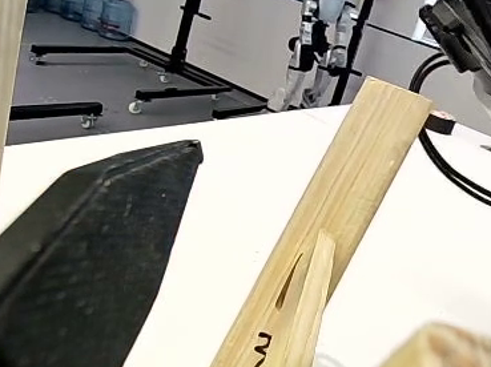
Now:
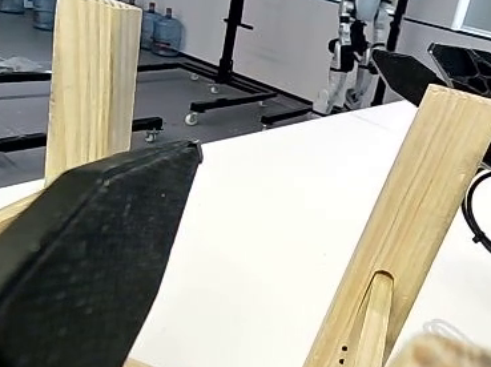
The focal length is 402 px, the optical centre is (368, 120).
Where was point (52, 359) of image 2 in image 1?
on the gripper
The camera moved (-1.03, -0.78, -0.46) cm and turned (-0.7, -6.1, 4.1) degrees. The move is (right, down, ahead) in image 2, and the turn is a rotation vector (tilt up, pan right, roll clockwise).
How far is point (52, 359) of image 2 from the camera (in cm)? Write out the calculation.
Match in image 1: it moves with the camera, so can't triangulate
Estimated depth ≈ 5.2 cm
